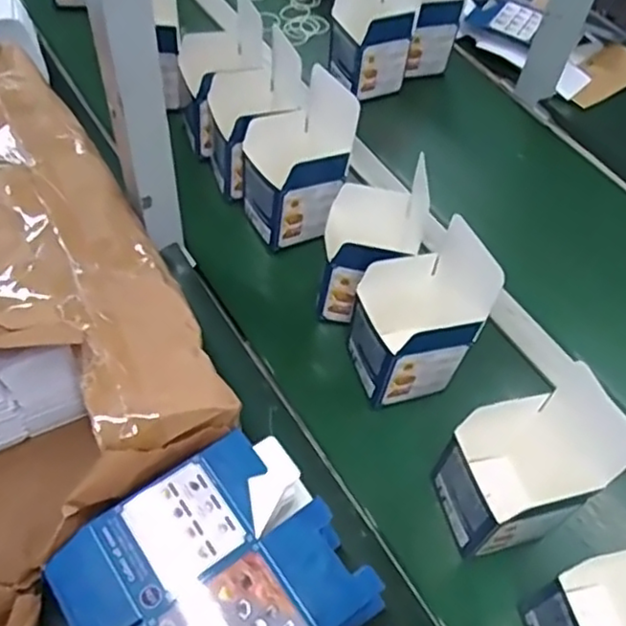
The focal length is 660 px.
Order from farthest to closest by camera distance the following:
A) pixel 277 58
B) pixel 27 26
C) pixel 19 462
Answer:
pixel 27 26, pixel 277 58, pixel 19 462

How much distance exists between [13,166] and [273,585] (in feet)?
1.499

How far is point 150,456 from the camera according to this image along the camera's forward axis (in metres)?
0.485

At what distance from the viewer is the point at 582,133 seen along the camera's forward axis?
0.877m

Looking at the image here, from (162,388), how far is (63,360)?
0.318 ft

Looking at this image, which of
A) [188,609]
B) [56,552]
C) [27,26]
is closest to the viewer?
[56,552]

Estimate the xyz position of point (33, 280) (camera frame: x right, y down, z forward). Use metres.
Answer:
(-0.242, -0.028, 0.570)

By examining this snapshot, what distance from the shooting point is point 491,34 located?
0.958 metres

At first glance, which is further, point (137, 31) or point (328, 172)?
point (328, 172)

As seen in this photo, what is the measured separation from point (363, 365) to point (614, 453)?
0.842 ft

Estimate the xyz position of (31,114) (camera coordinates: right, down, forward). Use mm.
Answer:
(-287, -202, 668)

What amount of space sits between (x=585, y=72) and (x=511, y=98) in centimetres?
13.5

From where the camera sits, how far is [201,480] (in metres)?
0.493

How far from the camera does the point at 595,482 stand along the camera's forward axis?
620mm

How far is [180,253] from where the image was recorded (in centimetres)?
71.7

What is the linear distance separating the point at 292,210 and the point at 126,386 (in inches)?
11.27

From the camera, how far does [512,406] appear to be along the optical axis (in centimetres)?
53.5

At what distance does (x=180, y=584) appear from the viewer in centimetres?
64.6

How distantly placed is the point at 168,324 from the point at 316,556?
8.98 inches

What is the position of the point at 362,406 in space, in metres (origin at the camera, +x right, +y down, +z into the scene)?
(0.048, 0.092, 0.645)

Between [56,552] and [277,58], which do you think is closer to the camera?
[56,552]

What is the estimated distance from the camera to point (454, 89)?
3.024 ft

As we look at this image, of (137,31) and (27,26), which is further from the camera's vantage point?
(27,26)
